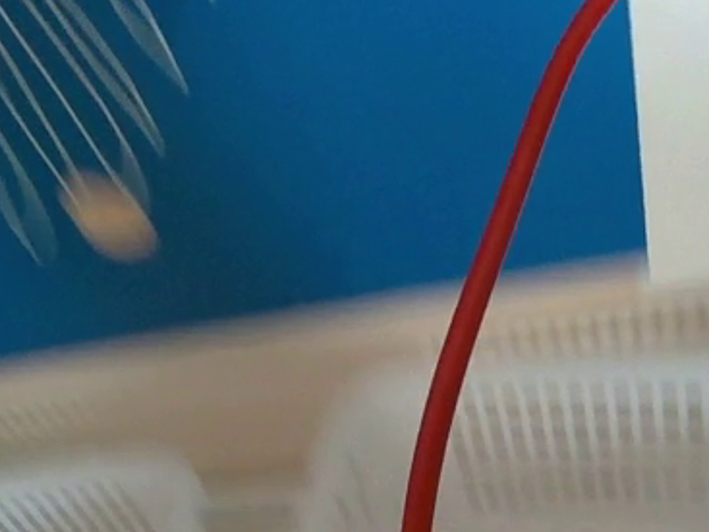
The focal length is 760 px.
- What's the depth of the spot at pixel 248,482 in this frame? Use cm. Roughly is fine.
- It's about 49 centimeters away.
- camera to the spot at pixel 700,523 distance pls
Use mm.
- Maybe 360 millimeters.
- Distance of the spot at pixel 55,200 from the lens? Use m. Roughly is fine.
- Looks like 0.34 meters.
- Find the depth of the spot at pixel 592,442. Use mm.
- It's roughly 356 millimeters from the lens.
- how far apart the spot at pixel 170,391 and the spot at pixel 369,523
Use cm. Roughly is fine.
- That's roughly 15 centimeters.
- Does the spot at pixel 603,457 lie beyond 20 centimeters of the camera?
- Yes
